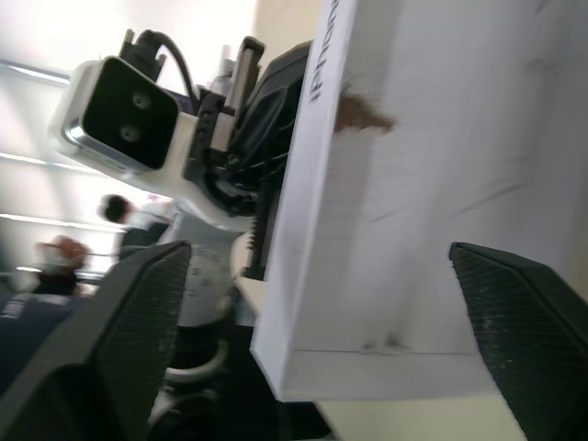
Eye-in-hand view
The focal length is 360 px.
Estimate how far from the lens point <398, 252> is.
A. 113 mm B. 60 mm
A
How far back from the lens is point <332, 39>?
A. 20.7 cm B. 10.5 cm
B
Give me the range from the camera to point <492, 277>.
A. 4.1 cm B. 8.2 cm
B
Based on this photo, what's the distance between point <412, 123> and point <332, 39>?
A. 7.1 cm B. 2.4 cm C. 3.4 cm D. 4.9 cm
C
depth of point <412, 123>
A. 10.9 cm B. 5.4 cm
A
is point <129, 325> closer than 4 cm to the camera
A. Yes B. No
B
